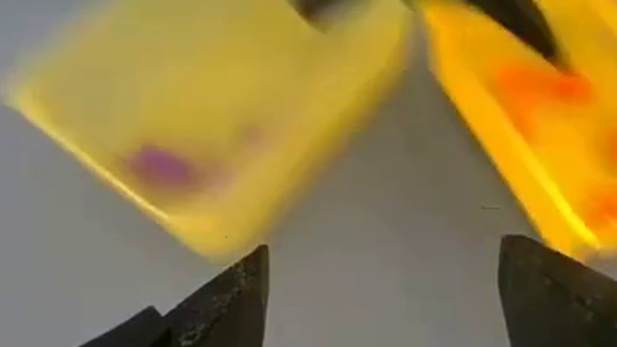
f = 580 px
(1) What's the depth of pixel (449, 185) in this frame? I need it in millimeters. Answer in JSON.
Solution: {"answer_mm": 297}
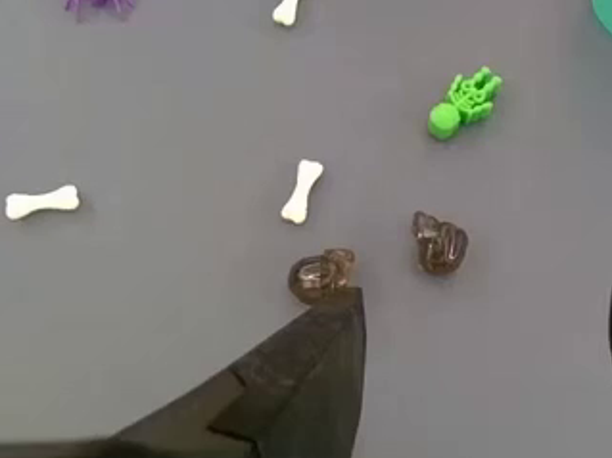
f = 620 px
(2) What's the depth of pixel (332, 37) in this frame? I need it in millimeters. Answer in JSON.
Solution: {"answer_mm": 262}
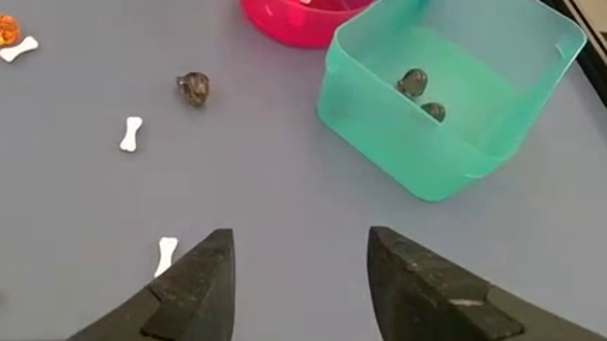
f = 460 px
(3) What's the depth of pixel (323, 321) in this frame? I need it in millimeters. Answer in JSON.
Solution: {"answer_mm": 250}
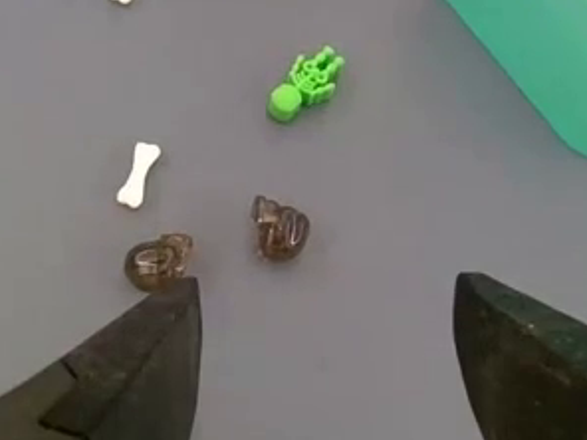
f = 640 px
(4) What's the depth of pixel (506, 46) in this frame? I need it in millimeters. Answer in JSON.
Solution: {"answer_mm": 255}
